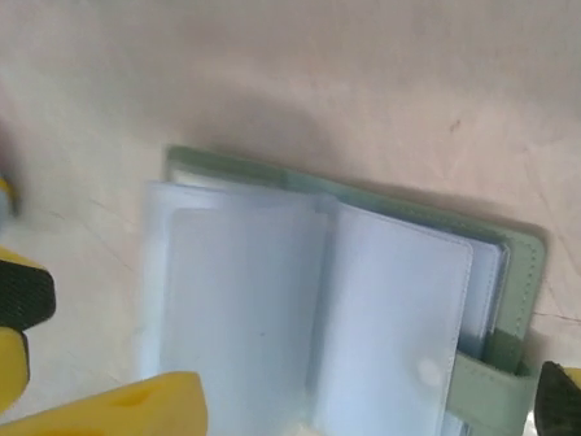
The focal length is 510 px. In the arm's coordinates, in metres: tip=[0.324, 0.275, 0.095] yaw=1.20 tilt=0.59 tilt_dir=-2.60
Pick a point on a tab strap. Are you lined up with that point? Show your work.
Tab strap: at (494, 389)
Spot straight below the gripper: (492, 286)
Offset right in the picture ≈ 0.003 m
Offset up in the picture ≈ -0.031 m
Picture right, in the arm's axes = (cos(yaw), sin(yaw)) = (cos(1.20), sin(1.20)) = (0.362, 0.932)
Picture up, in the arm's axes = (-sin(yaw), cos(yaw)) = (-0.932, 0.362)
Move = offset right × picture right + offset up × picture up = 0.003 × (0.362, 0.932) + (-0.031) × (-0.932, 0.362) = (0.030, -0.008) m
Target = tip + move = (0.324, 0.275) + (0.030, -0.008) = (0.354, 0.267) m
Length of the move = √(0.030² + (-0.008)²) = 0.031 m
Lined up (within 0.02 m)? 0.031 ≥ 0.02, so no
